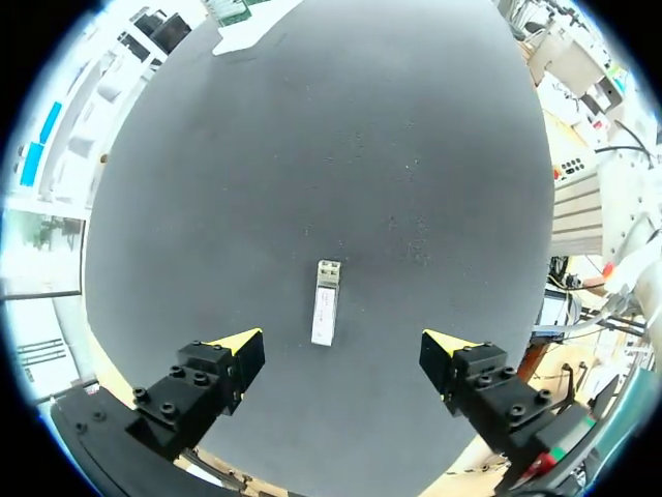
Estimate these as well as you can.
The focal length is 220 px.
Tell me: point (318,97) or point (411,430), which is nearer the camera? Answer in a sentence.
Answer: Point (411,430) is closest.
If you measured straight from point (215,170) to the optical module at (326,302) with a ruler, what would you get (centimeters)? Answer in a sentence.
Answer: I'd say 14.6 centimeters.
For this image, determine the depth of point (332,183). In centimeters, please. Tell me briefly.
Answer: 14.6 centimeters from the camera.
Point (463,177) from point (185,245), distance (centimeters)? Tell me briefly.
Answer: ~23.4 centimeters
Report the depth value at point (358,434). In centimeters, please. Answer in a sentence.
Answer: I'd estimate 13.0 centimeters.
